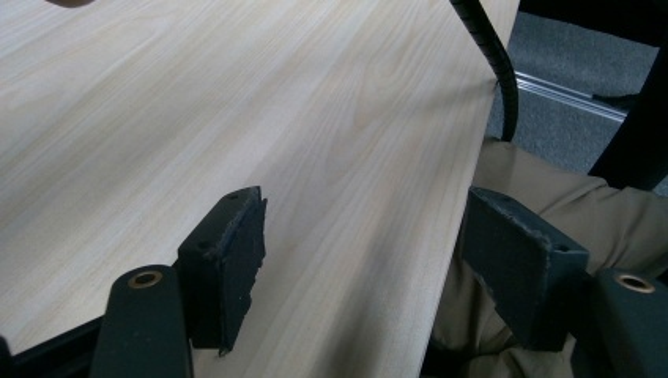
Q: Does point (608, 49) sit beyond the 200 centimetres mark from the camera?
A: No
Q: Does point (323, 38) sit beyond the 40 centimetres mark from the camera?
A: No
Q: Does point (18, 276) sit beyond the 40 centimetres mark from the camera?
A: No
Q: Does point (267, 57) sit beyond the 40 centimetres mark from the camera?
A: No
Q: Does point (344, 266) sit beyond the 6.3 centimetres mark from the camera?
A: Yes
Q: Does point (571, 73) sit beyond the 200 centimetres mark from the camera?
A: No
Q: So how far away from us is point (30, 172) in this picture?
A: Estimated at 17.0 centimetres.
Q: What's the as-the-crow-flies distance from point (30, 172) to point (267, 57)?
A: I get 14.6 centimetres.
